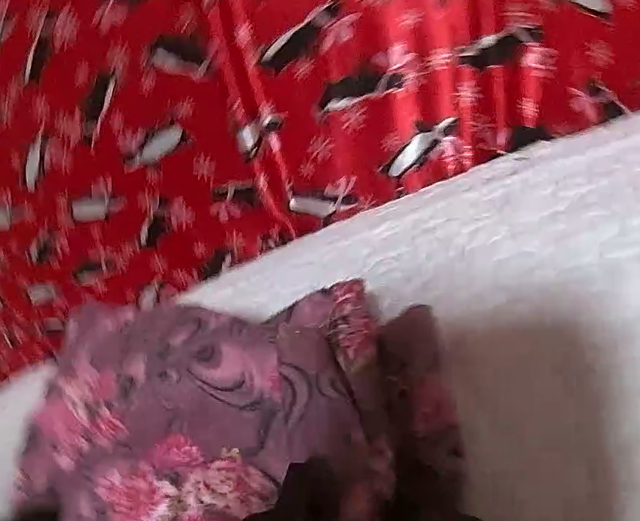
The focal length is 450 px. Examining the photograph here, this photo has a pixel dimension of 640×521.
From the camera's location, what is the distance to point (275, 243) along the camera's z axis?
0.326 m

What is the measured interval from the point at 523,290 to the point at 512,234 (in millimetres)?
31

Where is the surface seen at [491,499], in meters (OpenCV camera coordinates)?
(0.046, 0.062, 0.101)

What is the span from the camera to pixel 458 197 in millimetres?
208

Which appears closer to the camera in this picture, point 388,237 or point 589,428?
point 589,428

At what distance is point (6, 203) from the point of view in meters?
0.306

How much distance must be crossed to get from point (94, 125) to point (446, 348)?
25.8cm

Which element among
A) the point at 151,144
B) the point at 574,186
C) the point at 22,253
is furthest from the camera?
the point at 22,253

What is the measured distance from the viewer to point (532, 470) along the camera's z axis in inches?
3.92

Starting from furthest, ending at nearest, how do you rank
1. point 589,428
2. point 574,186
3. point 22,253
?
point 22,253 > point 574,186 > point 589,428

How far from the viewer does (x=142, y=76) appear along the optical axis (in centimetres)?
24.3

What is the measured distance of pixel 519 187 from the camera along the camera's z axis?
18.8 cm

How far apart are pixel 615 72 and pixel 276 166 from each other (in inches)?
8.51

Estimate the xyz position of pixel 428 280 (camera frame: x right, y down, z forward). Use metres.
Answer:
(0.043, 0.007, 0.176)

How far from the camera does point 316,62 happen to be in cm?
23.4

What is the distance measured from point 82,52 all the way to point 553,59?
10.70 inches

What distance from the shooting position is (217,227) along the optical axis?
320mm

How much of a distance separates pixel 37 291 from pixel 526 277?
416mm

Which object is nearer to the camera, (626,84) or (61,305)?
(626,84)

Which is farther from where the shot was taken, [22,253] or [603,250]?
[22,253]

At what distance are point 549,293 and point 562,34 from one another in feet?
0.528

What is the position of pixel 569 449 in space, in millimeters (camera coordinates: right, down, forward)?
(66, 47, 97)

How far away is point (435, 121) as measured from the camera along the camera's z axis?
251 millimetres
